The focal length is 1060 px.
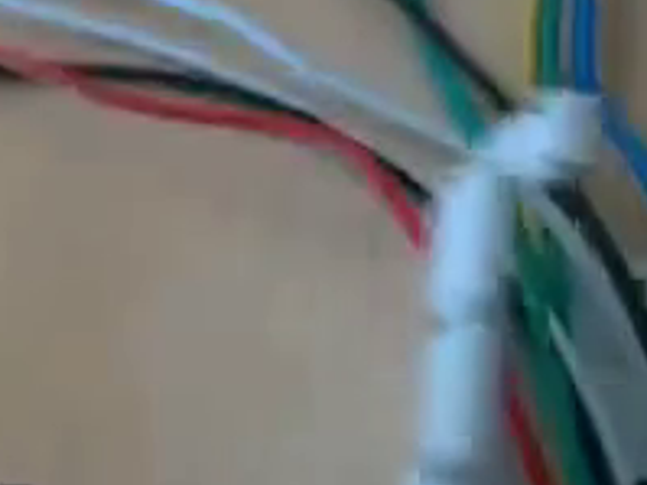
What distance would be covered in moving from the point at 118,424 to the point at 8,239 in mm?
32

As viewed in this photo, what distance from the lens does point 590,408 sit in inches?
5.06

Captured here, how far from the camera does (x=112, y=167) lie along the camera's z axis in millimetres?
150

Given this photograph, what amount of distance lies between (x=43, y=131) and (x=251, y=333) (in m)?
0.044

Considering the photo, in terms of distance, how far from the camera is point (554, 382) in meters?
0.131

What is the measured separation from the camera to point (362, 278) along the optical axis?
0.142 meters

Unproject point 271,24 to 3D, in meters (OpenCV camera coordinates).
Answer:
(-0.008, -0.031, 0.156)

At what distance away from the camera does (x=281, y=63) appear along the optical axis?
153 millimetres

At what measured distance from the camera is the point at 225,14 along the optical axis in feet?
0.514

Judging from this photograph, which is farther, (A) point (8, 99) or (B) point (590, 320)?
(A) point (8, 99)

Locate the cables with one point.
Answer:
(554, 249)

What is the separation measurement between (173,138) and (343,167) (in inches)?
0.97

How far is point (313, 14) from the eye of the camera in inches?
6.13

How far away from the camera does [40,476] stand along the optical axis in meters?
0.135

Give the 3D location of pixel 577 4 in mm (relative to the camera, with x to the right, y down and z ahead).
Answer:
(34, -32, 151)

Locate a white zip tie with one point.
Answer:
[453, 441]

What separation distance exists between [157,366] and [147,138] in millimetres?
34
